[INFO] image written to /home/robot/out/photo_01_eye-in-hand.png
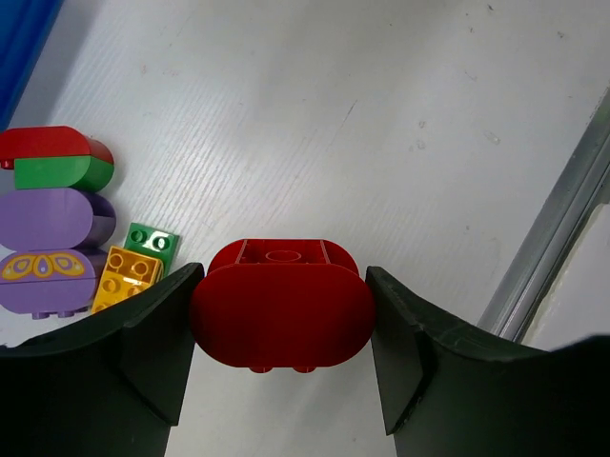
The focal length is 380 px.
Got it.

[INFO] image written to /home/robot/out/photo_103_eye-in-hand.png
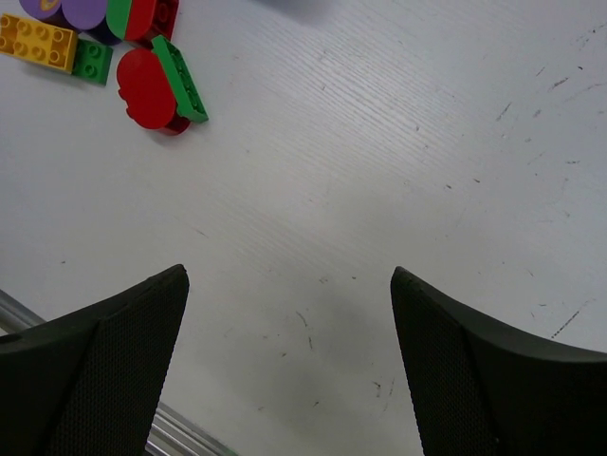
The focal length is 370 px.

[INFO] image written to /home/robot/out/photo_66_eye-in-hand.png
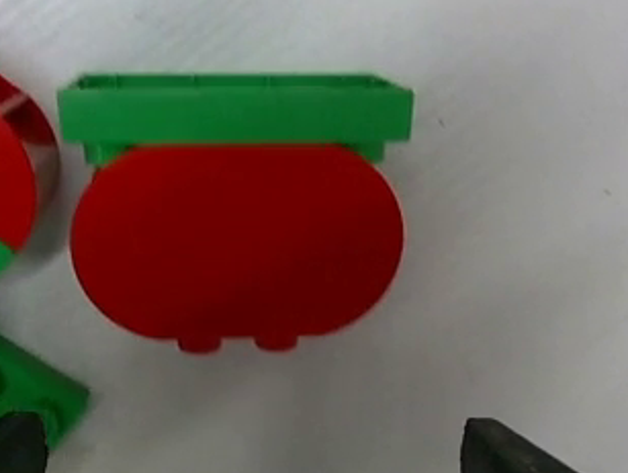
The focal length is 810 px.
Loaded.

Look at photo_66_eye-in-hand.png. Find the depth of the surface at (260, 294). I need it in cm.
Along the camera's viewing axis, the surface at (260, 294) is 15.7 cm out.
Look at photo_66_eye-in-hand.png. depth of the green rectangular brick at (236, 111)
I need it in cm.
In camera coordinates, the green rectangular brick at (236, 111) has a depth of 14.7 cm.
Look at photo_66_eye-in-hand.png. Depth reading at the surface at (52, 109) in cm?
The distance from the camera to the surface at (52, 109) is 17.1 cm.
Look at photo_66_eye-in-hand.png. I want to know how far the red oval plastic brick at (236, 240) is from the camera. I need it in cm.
The distance from the camera to the red oval plastic brick at (236, 240) is 15.3 cm.
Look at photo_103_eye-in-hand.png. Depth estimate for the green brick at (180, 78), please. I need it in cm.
The distance from the camera to the green brick at (180, 78) is 28.2 cm.
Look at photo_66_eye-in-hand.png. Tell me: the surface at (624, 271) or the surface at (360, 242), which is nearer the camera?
Looking at the surface at (624, 271) and the surface at (360, 242), the camera sits closer to the surface at (360, 242).
